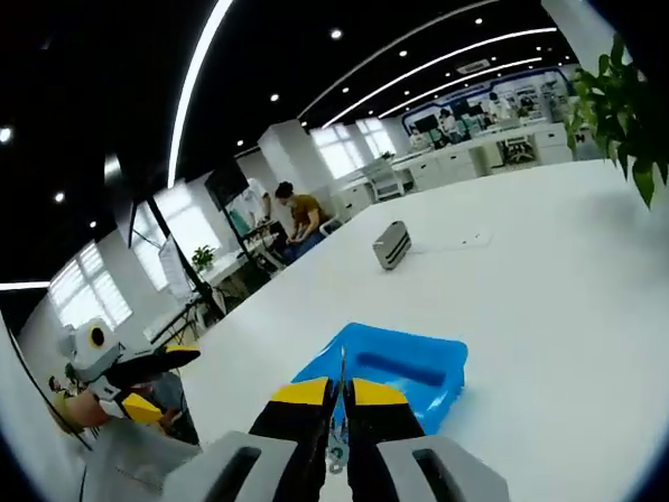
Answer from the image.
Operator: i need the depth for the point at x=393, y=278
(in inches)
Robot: 18 inches
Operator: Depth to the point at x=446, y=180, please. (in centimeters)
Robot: 228 centimeters
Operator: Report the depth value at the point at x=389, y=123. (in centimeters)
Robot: 543 centimeters
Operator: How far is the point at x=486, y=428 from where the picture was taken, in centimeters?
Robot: 13 centimeters
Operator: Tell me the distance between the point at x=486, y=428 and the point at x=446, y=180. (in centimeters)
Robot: 257 centimeters
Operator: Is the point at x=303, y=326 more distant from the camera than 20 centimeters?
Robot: yes
